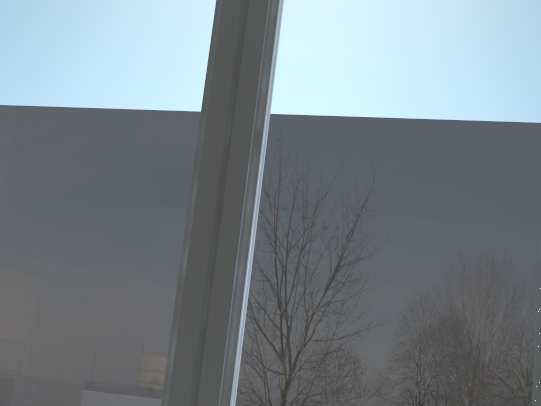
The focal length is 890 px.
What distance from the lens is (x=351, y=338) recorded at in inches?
98.6

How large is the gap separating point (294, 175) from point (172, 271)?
47 cm

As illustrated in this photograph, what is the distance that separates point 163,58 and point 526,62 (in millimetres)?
1133

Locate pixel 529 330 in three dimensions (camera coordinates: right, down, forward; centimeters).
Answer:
(70, 35, 238)

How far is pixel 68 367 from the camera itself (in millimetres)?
2707

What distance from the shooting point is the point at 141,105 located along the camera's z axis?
285 cm

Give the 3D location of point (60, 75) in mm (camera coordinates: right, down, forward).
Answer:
(-693, -421, 2950)

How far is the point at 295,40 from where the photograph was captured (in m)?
2.76

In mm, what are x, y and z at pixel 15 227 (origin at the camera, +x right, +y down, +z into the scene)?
(-817, 79, 2864)

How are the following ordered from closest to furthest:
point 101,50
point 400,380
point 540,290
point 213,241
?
point 540,290
point 400,380
point 213,241
point 101,50

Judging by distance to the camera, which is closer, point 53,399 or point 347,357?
point 347,357

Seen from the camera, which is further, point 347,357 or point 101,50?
point 101,50

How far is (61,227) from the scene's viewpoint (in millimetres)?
2821

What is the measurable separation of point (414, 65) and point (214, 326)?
975 millimetres

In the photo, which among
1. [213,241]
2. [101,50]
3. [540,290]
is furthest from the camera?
[101,50]

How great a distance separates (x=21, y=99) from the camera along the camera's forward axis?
9.74 feet

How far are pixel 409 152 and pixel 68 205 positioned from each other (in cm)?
109

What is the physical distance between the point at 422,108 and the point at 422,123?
0.15 feet

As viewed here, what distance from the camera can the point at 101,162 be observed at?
284cm

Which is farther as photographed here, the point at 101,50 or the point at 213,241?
the point at 101,50

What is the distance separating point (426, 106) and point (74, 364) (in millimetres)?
1314

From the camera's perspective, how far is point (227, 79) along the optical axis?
2751mm

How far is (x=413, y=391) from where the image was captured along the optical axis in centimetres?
243
